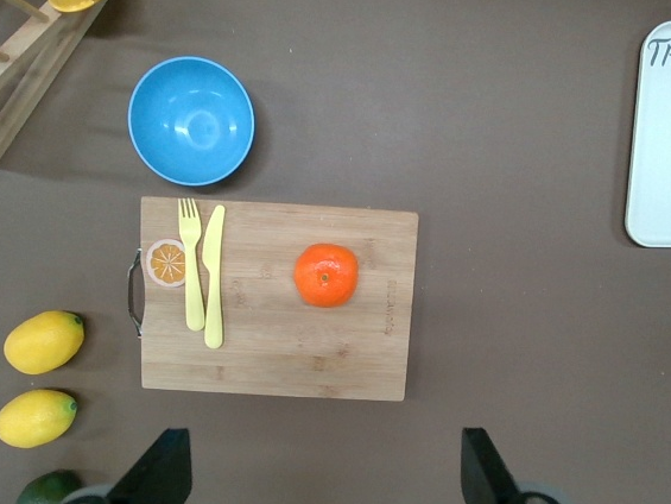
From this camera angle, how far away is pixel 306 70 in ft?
1.800

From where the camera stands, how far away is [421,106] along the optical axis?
1.807ft

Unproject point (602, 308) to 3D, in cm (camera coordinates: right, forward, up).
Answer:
(34.3, 57.1, -7.2)

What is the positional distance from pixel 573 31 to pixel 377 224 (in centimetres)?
32.8

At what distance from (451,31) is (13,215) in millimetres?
569

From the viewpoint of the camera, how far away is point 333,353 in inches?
22.39

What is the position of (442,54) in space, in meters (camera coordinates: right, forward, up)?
(0.127, 0.545, 0.235)

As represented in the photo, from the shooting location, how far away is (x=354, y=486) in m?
0.598

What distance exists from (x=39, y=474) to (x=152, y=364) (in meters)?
0.220

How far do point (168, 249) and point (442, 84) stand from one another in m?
0.380

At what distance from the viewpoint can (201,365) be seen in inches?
22.52

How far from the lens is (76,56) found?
1.808ft

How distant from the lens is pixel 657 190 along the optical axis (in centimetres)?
55.3

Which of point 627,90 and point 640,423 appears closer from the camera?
point 627,90

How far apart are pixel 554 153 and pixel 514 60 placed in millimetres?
122

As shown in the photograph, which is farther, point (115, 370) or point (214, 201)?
point (115, 370)

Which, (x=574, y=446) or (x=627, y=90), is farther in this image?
(x=574, y=446)

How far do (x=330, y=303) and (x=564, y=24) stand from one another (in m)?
0.432

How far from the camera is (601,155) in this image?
21.77 inches

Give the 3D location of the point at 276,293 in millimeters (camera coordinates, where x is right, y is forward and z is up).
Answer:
(-72, 561, -50)

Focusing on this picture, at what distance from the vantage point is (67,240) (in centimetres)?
57.2
